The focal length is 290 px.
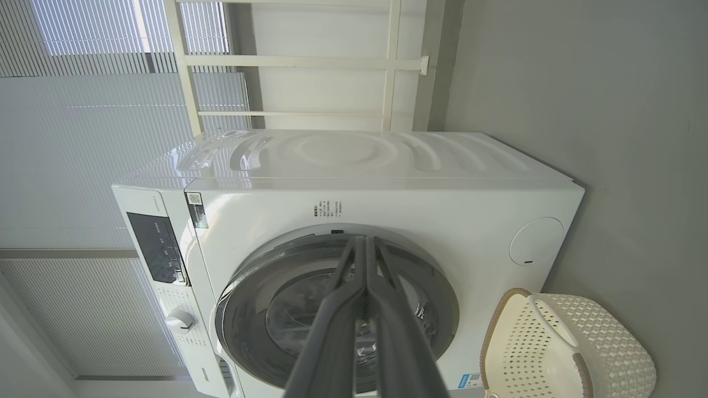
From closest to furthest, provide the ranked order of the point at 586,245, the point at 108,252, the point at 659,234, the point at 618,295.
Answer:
the point at 659,234 → the point at 618,295 → the point at 586,245 → the point at 108,252

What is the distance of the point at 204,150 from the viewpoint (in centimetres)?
54.0

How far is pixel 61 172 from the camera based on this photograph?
1.17m

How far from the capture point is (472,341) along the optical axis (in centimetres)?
58.8

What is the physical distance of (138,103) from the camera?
110.4 centimetres

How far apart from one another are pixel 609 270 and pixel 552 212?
12.4cm

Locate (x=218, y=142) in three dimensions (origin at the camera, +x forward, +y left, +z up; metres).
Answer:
(0.576, 0.275, 0.114)

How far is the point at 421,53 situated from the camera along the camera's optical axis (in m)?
1.09

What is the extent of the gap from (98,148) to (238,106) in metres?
0.63

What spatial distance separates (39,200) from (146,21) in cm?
94.4

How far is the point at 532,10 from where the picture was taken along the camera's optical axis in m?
0.60

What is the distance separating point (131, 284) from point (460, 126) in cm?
171.9

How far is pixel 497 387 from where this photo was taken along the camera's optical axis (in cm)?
54.5

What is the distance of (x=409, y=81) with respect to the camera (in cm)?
113.9

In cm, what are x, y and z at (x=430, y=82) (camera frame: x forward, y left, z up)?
(105.4, -28.4, 43.4)

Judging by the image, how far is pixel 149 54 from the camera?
3.424 feet

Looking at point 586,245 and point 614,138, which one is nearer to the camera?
point 614,138

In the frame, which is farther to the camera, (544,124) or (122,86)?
(122,86)

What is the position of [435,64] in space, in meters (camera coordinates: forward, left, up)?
(1.006, -0.293, 0.482)

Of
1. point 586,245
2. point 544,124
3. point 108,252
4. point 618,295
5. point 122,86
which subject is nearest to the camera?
point 618,295

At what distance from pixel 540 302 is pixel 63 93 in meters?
1.65

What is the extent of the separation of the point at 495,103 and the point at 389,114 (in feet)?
1.46

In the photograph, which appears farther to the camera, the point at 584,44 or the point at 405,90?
the point at 405,90
